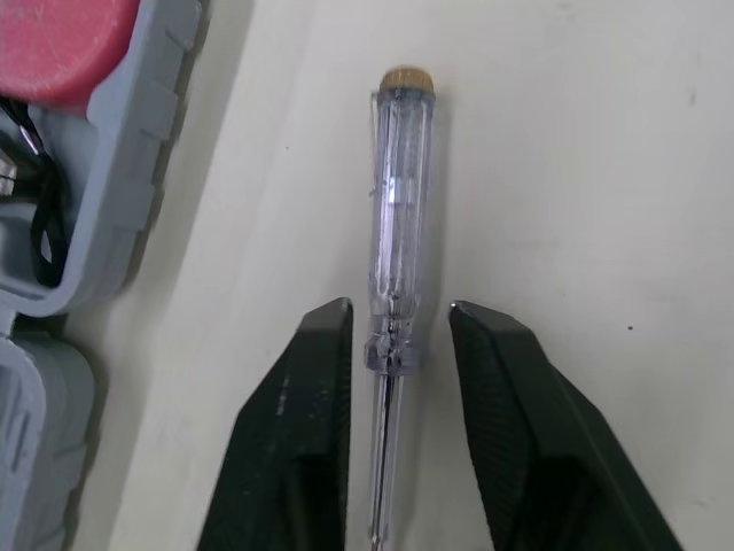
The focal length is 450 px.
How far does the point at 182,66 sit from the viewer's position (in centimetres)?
12.7

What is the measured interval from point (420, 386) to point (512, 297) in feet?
0.098

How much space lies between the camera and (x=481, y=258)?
0.105 m

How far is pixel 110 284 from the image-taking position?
0.121m

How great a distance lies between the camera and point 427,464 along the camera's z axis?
104mm

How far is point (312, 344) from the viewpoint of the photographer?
75mm

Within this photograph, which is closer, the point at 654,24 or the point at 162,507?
the point at 654,24

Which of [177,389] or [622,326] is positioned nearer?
[622,326]

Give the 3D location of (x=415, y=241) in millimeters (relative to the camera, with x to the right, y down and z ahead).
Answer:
(11, -9, 104)

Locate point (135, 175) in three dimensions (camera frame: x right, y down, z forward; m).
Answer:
(-0.061, -0.027, 0.116)

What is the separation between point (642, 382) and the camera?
9.6 cm

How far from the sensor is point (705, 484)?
0.302ft

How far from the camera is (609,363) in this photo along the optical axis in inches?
3.85

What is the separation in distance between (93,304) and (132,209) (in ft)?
0.093

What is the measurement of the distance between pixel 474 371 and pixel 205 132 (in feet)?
0.312

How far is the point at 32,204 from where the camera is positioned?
126mm

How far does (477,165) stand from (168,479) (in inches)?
4.59

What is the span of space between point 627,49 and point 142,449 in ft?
0.522

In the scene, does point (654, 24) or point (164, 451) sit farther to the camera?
point (164, 451)

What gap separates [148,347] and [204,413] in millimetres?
25

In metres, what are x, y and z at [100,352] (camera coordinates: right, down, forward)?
(-0.078, 0.021, 0.129)
